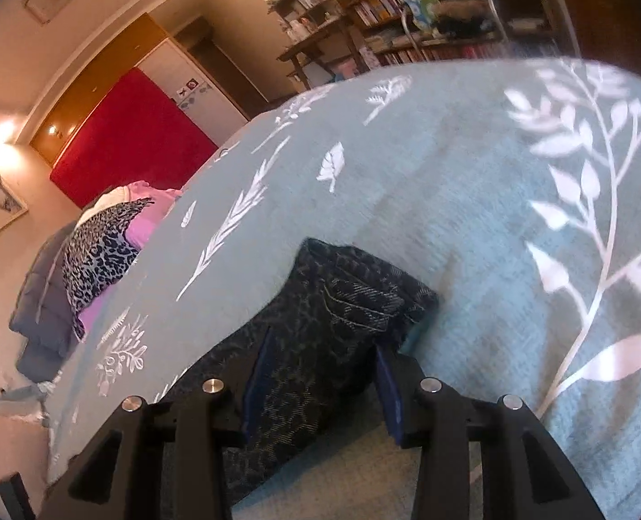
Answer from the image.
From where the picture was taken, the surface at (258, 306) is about 24.2 cm away.
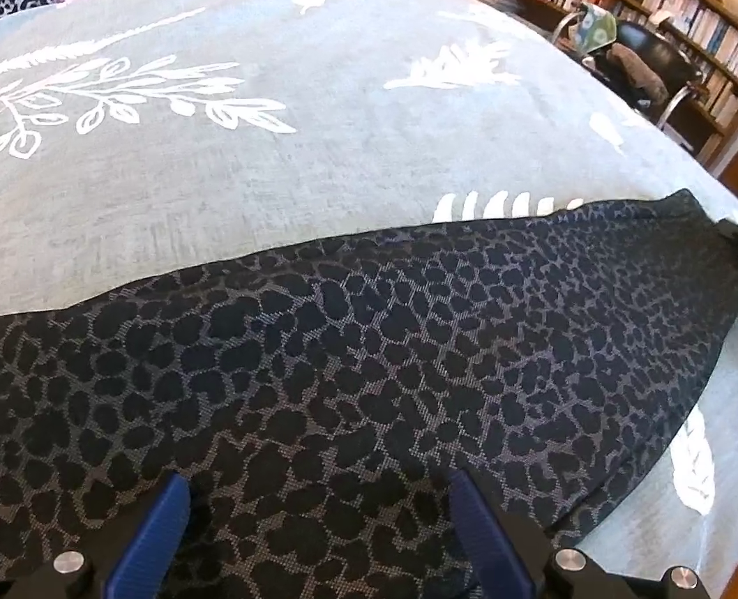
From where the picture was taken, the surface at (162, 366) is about 12.1 cm away.
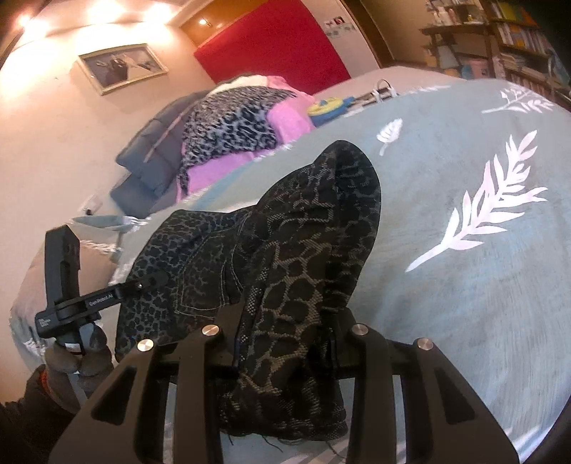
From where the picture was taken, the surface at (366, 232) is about 11.3 cm away.
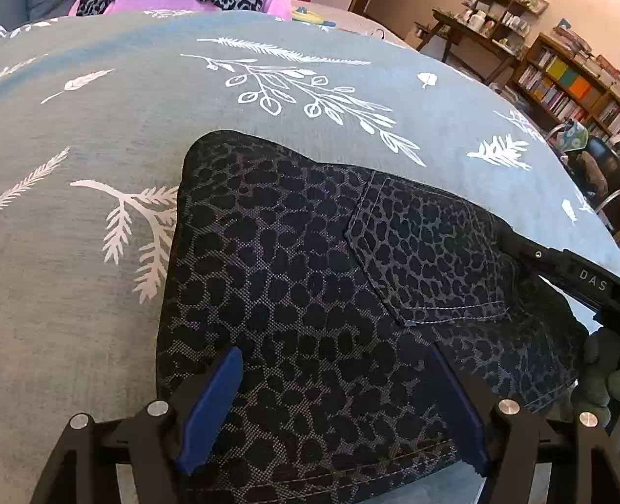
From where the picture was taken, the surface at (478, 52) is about 226.1 cm away.
